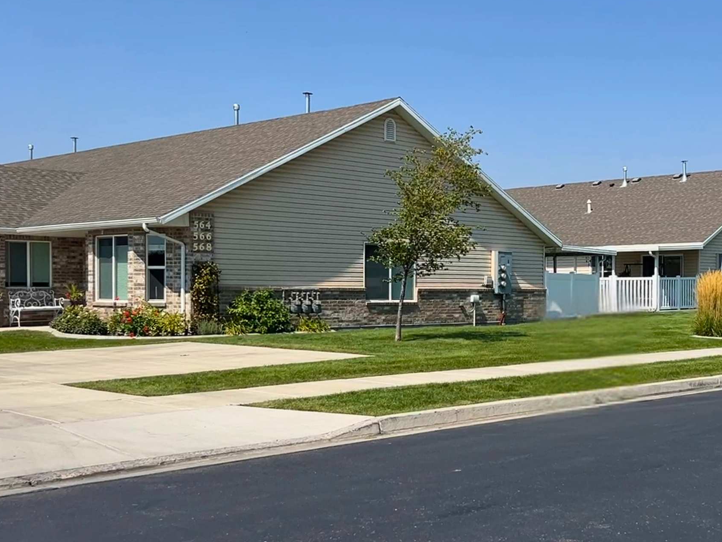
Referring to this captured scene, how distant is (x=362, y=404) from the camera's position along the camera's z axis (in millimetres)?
12220

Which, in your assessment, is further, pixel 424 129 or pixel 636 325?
pixel 424 129

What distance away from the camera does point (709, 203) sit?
4043 centimetres

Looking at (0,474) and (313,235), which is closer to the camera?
(0,474)

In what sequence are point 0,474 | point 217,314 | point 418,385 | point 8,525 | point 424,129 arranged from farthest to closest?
point 424,129 → point 217,314 → point 418,385 → point 0,474 → point 8,525

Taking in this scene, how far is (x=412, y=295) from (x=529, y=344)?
23.8 metres

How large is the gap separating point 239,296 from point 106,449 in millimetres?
14559

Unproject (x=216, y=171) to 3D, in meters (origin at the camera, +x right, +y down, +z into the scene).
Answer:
(-3.79, -2.60, 25.41)

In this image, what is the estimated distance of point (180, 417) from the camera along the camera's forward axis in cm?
1137

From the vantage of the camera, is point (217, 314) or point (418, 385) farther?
point (217, 314)

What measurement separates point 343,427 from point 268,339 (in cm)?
1133

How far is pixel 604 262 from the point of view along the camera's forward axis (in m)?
37.0

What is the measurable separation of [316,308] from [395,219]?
414cm

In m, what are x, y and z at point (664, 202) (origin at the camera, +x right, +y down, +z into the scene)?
(13.35, -3.00, 42.37)

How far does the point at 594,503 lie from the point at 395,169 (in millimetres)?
20801

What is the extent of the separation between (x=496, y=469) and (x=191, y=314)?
15.6 meters

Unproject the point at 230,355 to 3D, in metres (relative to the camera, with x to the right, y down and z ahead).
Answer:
(-2.51, 1.62, 18.70)

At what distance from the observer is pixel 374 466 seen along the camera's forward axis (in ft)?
29.5

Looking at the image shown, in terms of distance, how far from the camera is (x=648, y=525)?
6.79 m

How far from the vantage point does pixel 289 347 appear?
65.9 ft

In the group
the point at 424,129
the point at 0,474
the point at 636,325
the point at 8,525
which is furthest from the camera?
the point at 424,129

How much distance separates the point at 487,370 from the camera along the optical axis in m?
16.1

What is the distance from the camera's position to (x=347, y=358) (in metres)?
17.7
